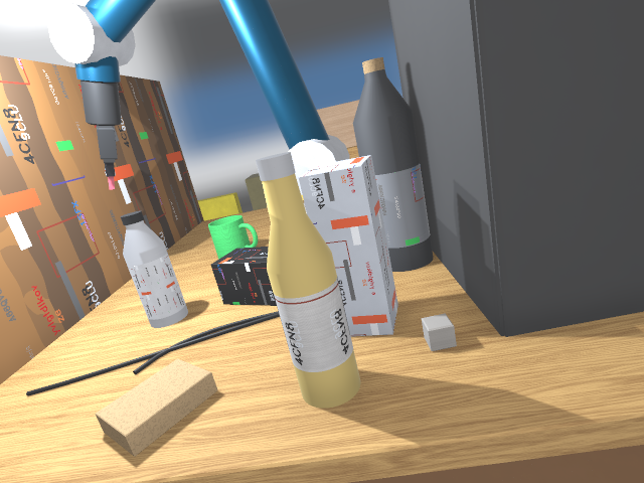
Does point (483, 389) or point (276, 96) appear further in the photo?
point (276, 96)

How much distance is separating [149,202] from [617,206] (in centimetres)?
99.8

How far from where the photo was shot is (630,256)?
1.265ft

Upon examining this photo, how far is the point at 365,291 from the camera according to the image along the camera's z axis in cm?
45.1

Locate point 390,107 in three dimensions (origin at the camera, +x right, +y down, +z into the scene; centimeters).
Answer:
(9.5, -18.6, 55.3)

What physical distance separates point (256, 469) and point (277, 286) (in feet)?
0.49

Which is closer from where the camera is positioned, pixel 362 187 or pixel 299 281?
pixel 299 281

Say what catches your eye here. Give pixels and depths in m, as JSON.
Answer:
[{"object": "bottle", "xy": [307, 291], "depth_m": 0.335}, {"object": "cube", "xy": [439, 332], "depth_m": 0.409}]

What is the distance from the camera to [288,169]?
32.4 centimetres

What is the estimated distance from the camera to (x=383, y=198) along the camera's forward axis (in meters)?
0.59

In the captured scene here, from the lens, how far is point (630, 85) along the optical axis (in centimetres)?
33.9

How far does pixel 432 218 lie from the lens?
24.66 inches

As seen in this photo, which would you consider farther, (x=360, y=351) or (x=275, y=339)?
(x=275, y=339)

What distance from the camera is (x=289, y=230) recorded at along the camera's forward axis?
0.33m

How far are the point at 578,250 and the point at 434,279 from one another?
21.3 centimetres

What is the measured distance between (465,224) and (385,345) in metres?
0.17

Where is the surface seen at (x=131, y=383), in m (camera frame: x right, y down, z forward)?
(-0.231, 0.173, 0.485)

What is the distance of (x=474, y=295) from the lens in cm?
48.2
